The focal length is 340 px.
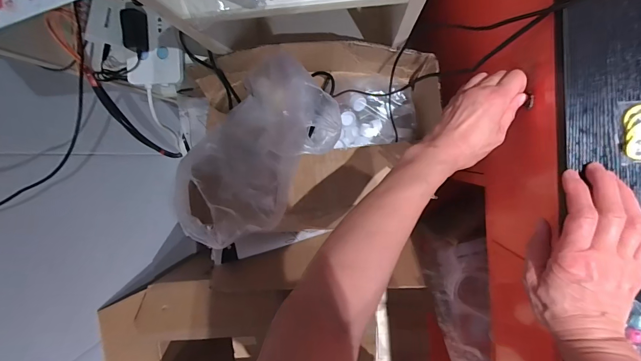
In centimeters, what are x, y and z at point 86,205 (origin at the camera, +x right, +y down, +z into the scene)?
(-53.7, 5.8, 77.4)

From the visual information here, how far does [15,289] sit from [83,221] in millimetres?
180

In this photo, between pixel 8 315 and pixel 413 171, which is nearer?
pixel 413 171

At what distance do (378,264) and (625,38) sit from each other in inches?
12.29

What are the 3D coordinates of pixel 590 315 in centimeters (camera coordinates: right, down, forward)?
(24.1, 12.1, 30.2)

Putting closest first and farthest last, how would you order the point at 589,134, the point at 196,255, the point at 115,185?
the point at 589,134 < the point at 115,185 < the point at 196,255

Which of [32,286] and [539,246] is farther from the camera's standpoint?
[32,286]

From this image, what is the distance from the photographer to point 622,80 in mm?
316

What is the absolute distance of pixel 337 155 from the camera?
594 millimetres

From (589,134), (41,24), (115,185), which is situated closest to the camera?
(589,134)

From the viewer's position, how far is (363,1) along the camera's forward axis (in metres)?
0.387

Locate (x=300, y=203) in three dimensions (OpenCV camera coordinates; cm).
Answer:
(-3.5, 3.9, 57.8)

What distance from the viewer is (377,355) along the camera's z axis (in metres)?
1.121

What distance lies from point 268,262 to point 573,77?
68.1cm

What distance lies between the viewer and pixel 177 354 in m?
0.894

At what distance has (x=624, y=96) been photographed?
1.042ft

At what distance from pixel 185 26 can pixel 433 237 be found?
0.813m

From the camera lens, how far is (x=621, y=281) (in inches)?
11.78

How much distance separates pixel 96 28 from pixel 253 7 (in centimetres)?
32.7

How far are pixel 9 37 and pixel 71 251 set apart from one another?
51.1cm

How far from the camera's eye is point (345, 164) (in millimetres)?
593

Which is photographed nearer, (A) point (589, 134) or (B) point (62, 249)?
(A) point (589, 134)

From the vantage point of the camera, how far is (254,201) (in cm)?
54.6
